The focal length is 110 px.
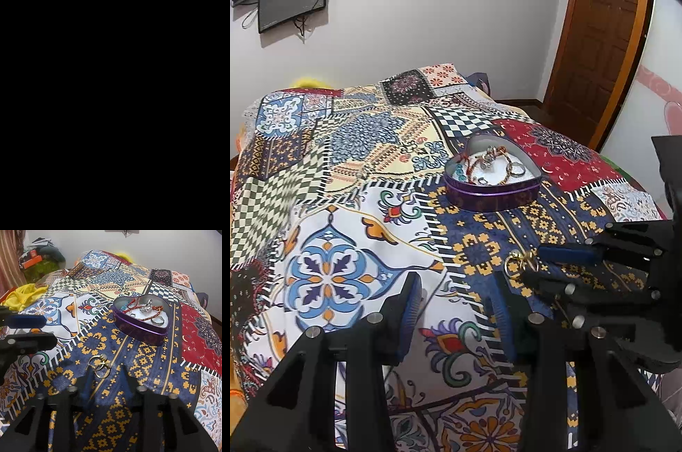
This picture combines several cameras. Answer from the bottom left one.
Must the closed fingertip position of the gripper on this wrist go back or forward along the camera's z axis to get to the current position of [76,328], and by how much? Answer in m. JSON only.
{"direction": "forward", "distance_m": 0.044}

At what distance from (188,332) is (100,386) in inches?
7.00

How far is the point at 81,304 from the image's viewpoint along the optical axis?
19.8 centimetres

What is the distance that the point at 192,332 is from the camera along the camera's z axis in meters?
0.156

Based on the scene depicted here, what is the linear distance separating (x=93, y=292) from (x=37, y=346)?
0.614 feet

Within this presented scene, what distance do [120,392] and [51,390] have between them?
0.264 ft

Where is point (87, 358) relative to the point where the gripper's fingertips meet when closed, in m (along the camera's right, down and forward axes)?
(-0.025, -0.017, 0.007)

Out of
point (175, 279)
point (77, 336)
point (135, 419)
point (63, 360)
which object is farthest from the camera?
point (175, 279)

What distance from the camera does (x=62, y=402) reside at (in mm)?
58

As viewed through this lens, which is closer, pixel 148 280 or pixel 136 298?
pixel 136 298

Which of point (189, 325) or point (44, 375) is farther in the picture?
point (189, 325)

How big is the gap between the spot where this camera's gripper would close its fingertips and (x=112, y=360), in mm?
16

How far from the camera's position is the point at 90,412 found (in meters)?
0.089

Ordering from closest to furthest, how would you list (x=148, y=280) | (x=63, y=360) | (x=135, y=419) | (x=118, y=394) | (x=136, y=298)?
1. (x=135, y=419)
2. (x=118, y=394)
3. (x=63, y=360)
4. (x=136, y=298)
5. (x=148, y=280)

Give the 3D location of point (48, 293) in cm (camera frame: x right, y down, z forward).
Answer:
(-25.6, -19.8, 35.2)

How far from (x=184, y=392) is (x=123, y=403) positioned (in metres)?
0.075

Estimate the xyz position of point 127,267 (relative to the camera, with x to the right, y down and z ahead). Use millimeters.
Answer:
(93, -381, 447)

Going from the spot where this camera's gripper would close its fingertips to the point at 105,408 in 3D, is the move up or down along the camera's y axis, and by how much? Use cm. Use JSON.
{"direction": "down", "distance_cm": 3.1}

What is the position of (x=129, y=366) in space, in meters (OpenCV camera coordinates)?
(0.023, 0.031, 0.126)

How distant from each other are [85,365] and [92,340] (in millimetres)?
41

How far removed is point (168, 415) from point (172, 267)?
1.455 m

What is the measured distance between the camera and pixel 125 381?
0.307 ft

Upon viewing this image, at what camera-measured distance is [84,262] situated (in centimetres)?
44.6

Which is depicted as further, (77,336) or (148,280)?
(148,280)

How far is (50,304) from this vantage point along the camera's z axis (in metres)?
0.176

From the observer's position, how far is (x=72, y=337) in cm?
15.6

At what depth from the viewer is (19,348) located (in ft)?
0.203
